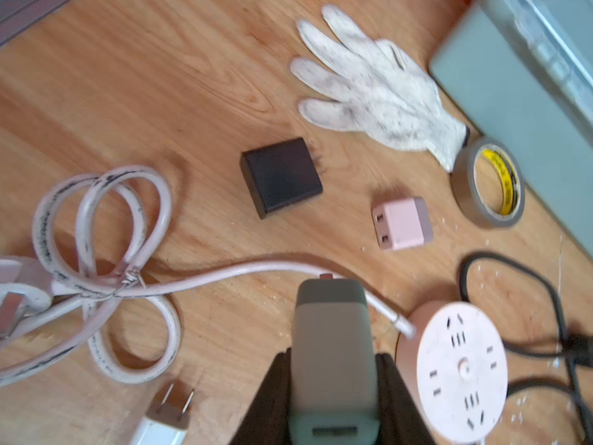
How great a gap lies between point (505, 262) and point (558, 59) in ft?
0.63

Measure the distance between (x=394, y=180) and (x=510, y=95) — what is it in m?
0.14

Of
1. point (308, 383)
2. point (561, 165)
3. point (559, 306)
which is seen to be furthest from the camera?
point (559, 306)

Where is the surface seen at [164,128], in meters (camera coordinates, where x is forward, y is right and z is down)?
(0.220, -0.099, -0.068)

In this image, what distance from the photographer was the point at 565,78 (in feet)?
0.64

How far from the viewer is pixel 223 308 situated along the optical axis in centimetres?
20.8

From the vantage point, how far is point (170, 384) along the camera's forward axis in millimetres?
192

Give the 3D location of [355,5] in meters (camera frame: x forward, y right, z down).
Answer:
(0.295, 0.067, -0.231)

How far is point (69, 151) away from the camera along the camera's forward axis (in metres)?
0.20

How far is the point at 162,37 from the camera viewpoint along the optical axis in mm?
232

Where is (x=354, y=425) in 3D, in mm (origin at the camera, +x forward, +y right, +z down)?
(70, 15, 49)

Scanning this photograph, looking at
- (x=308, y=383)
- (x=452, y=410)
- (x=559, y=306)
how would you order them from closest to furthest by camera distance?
(x=308, y=383), (x=452, y=410), (x=559, y=306)

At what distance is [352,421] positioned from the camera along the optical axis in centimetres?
7.0

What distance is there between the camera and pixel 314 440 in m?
0.07

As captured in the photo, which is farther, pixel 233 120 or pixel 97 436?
pixel 233 120

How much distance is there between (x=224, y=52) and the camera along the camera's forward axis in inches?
9.59

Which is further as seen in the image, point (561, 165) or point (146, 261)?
point (561, 165)

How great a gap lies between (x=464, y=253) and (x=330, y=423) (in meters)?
0.27

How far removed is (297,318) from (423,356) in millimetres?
173

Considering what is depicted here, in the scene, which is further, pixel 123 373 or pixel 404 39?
pixel 404 39

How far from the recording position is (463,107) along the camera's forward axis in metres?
0.29

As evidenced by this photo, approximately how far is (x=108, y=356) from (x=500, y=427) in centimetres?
33.5

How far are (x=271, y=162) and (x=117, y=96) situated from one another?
0.12 meters
